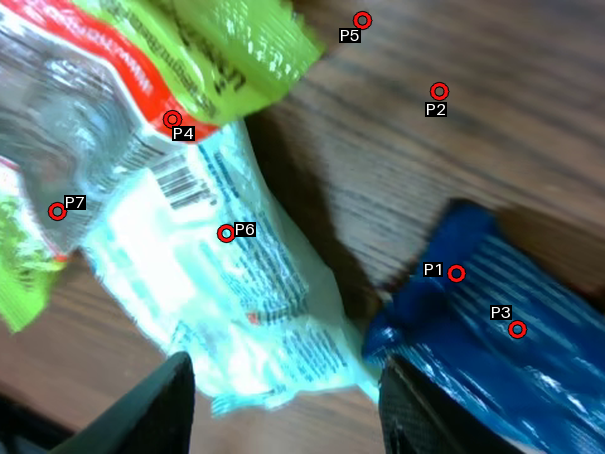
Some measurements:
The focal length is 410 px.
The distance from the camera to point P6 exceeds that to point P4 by 33 mm.
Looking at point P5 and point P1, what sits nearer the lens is point P5.
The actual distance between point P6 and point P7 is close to 50 mm.
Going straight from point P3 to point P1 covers 22 mm.
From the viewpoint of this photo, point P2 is 107 mm away.
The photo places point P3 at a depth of 118 mm.
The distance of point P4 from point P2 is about 68 mm.
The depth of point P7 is 116 mm.
